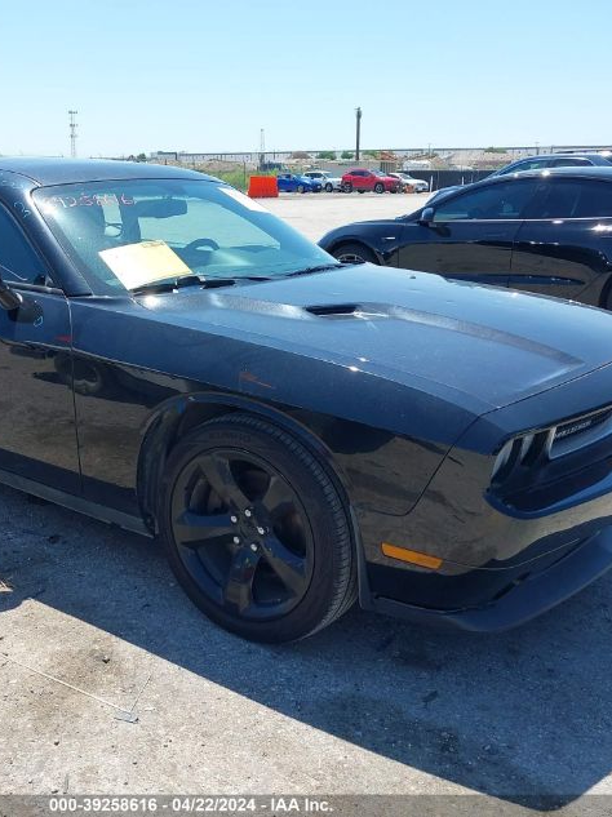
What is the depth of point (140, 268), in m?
3.45
